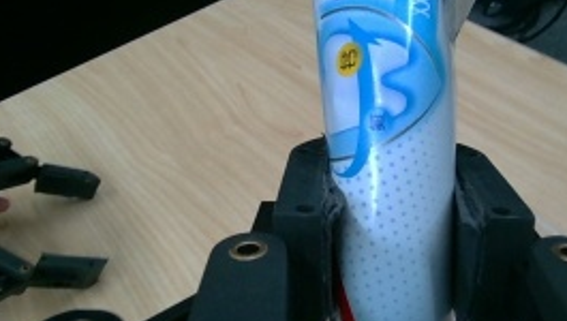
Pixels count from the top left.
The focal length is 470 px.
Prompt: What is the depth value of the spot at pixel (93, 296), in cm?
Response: 32.3

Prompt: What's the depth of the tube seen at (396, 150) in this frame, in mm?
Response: 83

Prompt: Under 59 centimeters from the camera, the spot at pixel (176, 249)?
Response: yes

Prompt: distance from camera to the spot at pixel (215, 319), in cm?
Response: 6.0

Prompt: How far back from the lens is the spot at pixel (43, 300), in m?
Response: 0.326

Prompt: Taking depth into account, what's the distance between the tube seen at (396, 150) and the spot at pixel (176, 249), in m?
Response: 0.279

